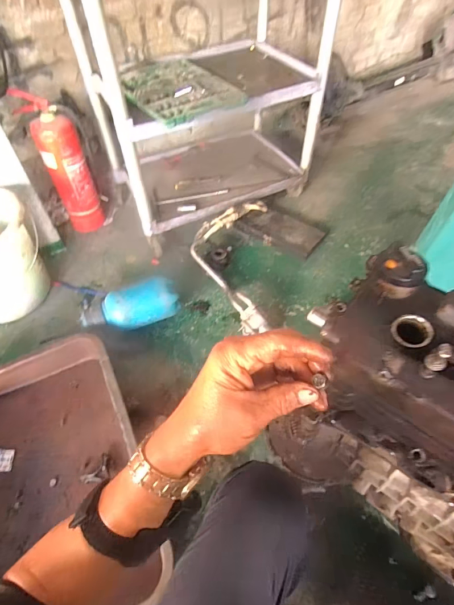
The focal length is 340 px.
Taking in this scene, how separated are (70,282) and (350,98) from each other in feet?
4.94

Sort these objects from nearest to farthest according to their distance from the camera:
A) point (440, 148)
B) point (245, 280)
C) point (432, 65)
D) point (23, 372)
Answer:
point (23, 372), point (245, 280), point (440, 148), point (432, 65)

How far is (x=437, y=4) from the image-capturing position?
1.79 metres

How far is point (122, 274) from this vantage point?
1191mm

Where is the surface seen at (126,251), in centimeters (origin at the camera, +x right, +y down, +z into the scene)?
(-37.4, -19.1, 126.2)

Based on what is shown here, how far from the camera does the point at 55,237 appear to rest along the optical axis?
1190mm

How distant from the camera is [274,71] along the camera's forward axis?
45.62 inches

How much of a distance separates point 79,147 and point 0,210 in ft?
1.08

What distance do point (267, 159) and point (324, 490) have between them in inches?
45.67

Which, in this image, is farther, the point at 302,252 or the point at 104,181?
the point at 104,181

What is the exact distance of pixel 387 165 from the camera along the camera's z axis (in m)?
1.53

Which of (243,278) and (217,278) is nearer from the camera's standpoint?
(217,278)

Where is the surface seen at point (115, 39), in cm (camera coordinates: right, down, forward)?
(-36.5, -85.9, 111.2)

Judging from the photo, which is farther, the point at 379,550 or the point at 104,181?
the point at 104,181

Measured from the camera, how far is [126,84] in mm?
998

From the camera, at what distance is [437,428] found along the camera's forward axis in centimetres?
30.3

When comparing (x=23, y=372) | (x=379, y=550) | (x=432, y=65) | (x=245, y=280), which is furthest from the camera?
(x=432, y=65)

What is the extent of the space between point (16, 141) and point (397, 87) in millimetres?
1718

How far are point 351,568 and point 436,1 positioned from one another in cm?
250.9

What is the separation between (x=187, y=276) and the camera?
114.0 cm

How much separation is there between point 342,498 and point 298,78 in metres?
1.24

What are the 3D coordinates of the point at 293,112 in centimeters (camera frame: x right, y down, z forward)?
(31.2, -89.4, 160.6)

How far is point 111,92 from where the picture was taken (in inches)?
32.80
